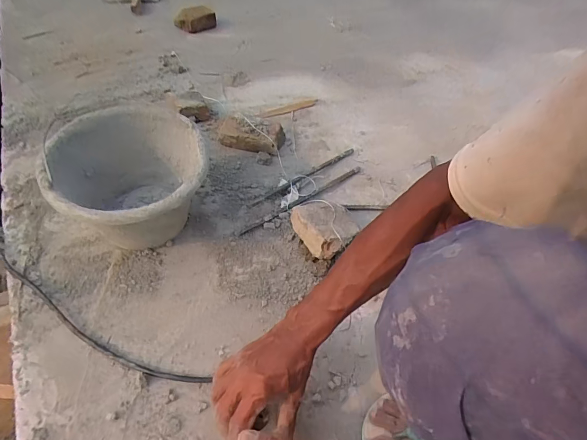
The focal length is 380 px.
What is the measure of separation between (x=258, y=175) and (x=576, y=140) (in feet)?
2.129

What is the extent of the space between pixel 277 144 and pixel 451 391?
77.2 centimetres

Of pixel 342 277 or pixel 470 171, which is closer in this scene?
pixel 470 171

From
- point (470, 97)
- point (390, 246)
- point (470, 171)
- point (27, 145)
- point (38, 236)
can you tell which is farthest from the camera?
point (470, 97)

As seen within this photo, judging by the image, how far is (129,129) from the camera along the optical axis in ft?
2.330

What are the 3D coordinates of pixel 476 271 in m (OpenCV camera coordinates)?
(0.087, 0.024, 0.179)

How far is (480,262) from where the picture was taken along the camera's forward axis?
18.2 centimetres

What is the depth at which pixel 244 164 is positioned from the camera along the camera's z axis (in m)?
0.864

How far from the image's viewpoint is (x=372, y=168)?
0.884 meters

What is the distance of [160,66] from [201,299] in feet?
2.889

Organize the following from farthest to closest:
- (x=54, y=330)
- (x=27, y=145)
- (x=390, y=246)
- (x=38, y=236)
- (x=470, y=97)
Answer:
(x=470, y=97), (x=27, y=145), (x=38, y=236), (x=54, y=330), (x=390, y=246)

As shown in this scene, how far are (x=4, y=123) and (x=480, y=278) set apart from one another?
110.2cm

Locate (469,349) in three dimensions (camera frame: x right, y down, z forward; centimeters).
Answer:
(7.7, 5.6, 16.4)

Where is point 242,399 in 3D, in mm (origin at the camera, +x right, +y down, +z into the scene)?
(-59, 209, 440)

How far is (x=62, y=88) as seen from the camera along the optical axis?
41.93 inches

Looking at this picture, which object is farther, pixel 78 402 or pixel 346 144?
pixel 346 144

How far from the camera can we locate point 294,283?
660mm

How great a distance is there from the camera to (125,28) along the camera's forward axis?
4.636 feet

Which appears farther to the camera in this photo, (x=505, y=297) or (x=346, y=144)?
(x=346, y=144)

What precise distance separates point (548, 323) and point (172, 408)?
1.649 feet

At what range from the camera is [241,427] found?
43.5 cm

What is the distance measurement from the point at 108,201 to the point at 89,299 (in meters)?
0.220

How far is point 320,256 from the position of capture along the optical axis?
0.655 m
